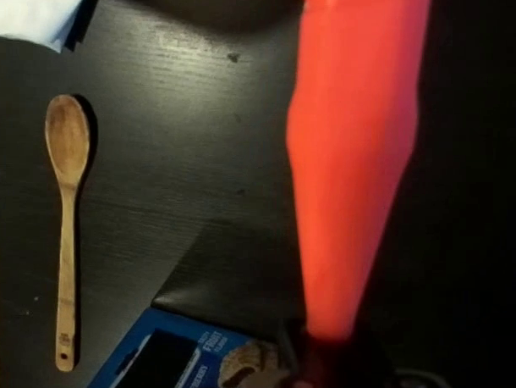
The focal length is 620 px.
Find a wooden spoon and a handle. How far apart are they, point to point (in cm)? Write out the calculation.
Wooden spoon: at (68, 121), depth ~ 58.4 cm
Handle: at (68, 257), depth ~ 64.8 cm
Difference across the image ~ 12.5 cm
Depth difference = 64.8 - 58.4 = 6.4 cm
Straight-line distance = sqrt(difference across the image**2 + depth difference**2) = sqrt(12.5**2 + 6.4**2) = 14.0 cm
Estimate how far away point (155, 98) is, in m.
0.562
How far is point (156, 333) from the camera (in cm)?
61.3
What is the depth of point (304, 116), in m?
0.135
